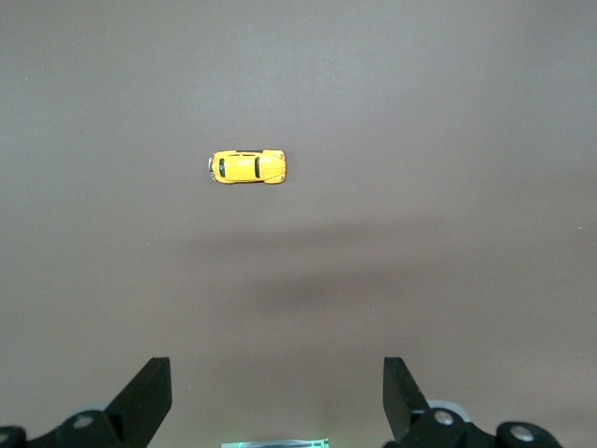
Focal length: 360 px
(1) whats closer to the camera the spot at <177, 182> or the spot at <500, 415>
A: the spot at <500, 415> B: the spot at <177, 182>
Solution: B
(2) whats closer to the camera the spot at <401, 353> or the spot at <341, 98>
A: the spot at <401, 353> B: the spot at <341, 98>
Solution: B
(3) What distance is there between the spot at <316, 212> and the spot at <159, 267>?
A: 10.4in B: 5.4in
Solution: A
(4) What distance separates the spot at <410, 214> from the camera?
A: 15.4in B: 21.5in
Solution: B
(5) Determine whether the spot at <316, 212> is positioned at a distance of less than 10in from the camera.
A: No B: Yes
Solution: A
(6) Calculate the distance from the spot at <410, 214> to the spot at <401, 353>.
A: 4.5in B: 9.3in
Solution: B
